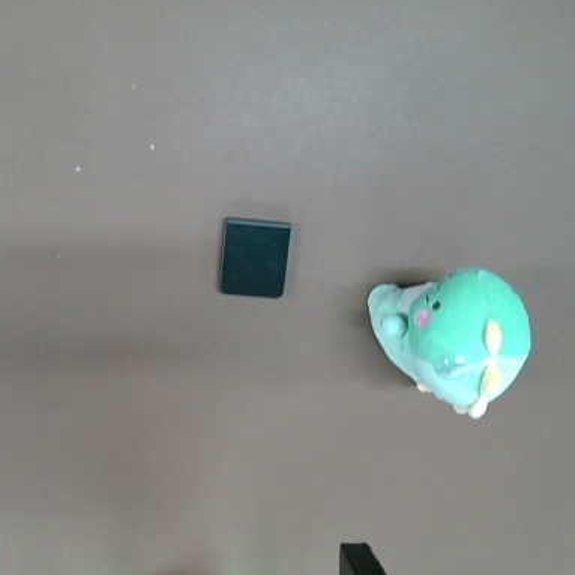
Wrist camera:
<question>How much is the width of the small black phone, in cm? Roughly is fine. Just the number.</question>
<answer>7</answer>
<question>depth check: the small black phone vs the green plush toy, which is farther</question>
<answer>small black phone</answer>
